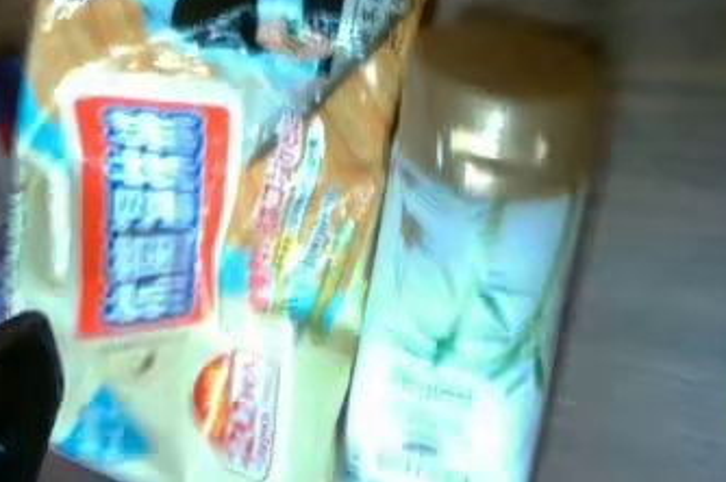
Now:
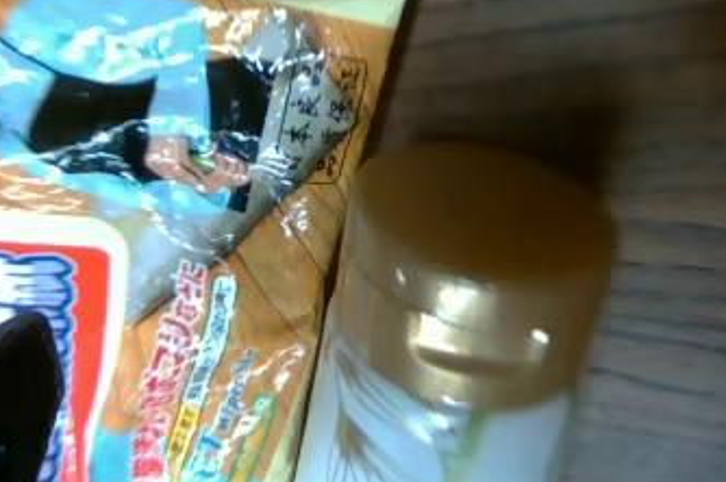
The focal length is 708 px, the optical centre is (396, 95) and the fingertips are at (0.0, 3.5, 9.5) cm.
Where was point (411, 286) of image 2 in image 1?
[450, 107]
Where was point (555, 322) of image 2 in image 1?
[552, 130]
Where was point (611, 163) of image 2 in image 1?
[610, 33]
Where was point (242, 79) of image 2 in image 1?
out of view
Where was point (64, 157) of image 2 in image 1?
[197, 36]
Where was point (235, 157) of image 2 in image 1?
[322, 35]
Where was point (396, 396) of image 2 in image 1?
[442, 194]
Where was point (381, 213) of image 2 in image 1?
[428, 61]
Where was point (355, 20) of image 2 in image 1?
out of view
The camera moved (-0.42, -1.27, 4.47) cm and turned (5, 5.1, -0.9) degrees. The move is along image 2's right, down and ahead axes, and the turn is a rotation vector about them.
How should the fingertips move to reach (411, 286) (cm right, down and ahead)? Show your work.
In image 1: (450, 107)
Lens distortion: small
Corrected for the turn = (450, 107) rotated by (-5, -5.1, 0.9) degrees = (386, 169)
Disparity in y = 169 − 286 = -117 px
Pixels from centre = 169 − 95 = 74 px
Depth = (focal length × move down − pixels from centre × move ahead) ÷ disparity = (708 × (-1.27) − 74 × 4.47) ÷ (-117) = (-899.16 − 330.78) ÷ (-117) = -1229.94 ÷ (-117) = 10.5 cm
Right of the camera = (x − centre x) × depth ÷ focal length = (411 − 396) × 10.5 ÷ 708 = 0.2 cm
Down from the camera = (y − centre y) × depth ÷ focal length = (286 − 95) × 10.5 ÷ 708 = 2.8 cm
From the fingertips = (right, down, depth) − fingertips = (0.2, 2.8, 10.5) − (0.0, 3.5, 9.5) = (0.2, -0.7, 1.0) cm
Between the fingers? maybe
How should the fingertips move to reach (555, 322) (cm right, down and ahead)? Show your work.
In image 1: (552, 130)
Lens distortion: small
Corrected for the turn = (552, 130) rotated by (-5, -5.1, 0.9) degrees = (487, 193)
Disparity in y = 193 − 322 = -129 px
Pixels from centre = 193 − 95 = 98 px
Depth = (focal length × move down − pixels from centre × move ahead) ÷ disparity = (708 × (-1.27) − 98 × 4.47) ÷ (-129) = (-899.16 − 438.06) ÷ (-129) = -1337.22 ÷ (-129) = 10.4 cm
Right of the camera = (x − centre x) × depth ÷ focal length = (555 − 396) × 10.4 ÷ 708 = 2.3 cm
Down from the camera = (y − centre y) × depth ÷ focal length = (322 − 95) × 10.4 ÷ 708 = 3.3 cm
From the fingertips = (right, down, depth) − fingertips = (2.3, 3.3, 10.4) − (0.0, 3.5, 9.5) = (2.3, -0.2, 0.9) cm
Between the fingers? maybe
